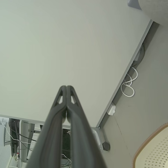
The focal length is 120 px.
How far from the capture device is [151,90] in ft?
2.22

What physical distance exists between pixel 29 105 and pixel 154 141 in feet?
2.58

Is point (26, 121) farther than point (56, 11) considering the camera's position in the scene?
Yes

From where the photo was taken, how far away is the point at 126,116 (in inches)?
32.42

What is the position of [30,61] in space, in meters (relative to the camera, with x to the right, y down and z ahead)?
(-0.332, -0.139, 0.665)

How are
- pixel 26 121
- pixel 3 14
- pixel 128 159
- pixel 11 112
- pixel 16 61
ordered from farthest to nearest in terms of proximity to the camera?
pixel 26 121, pixel 11 112, pixel 128 159, pixel 16 61, pixel 3 14

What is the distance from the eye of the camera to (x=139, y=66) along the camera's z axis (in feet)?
2.61

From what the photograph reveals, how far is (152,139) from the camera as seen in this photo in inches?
17.12

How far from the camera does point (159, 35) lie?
68.4 cm

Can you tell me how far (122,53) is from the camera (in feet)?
2.40

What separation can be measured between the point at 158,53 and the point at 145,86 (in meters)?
0.19

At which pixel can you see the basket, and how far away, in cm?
[166,142], 44.3 cm

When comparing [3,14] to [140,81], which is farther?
[140,81]

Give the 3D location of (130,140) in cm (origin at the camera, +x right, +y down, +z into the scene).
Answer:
(28.3, 35.0, 74.6)

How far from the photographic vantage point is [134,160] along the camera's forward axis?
0.48 m

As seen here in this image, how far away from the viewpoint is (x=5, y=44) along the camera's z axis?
58.9 centimetres

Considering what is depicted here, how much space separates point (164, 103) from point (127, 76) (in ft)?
1.15

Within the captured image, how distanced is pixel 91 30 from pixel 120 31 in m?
0.17
